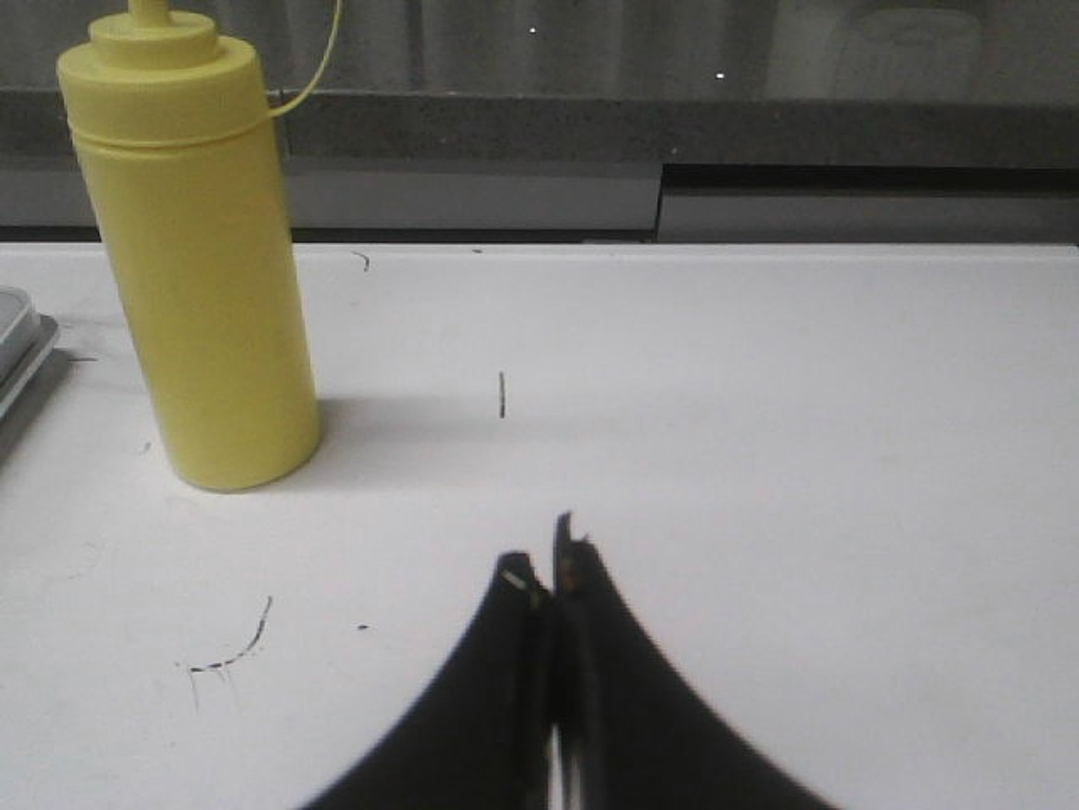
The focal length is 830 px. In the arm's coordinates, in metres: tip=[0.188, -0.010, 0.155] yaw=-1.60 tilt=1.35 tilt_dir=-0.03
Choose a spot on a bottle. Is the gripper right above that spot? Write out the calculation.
Bottle: at (199, 253)
Going straight down, the gripper lands: below the picture
Offset right in the picture ≈ -0.115 m
Offset up in the picture ≈ 0.177 m
Picture right, in the arm's axes = (cos(yaw), sin(yaw)) = (cos(-1.60), sin(-1.60)) = (-0.029, -1.000)
Picture up, in the arm's axes = (-sin(yaw), cos(yaw)) = (1.000, -0.029)
Move = offset right × picture right + offset up × picture up = -0.115 × (-0.029, -1.000) + 0.177 × (1.000, -0.029) = (0.180, 0.110) m
Target = tip + move = (0.188, -0.010) + (0.180, 0.110) = (0.368, 0.100) m
Length of the move = √(0.180² + 0.110²) = 0.211 m
Lined up (within 0.02 m)? 0.211 ≥ 0.02, so no
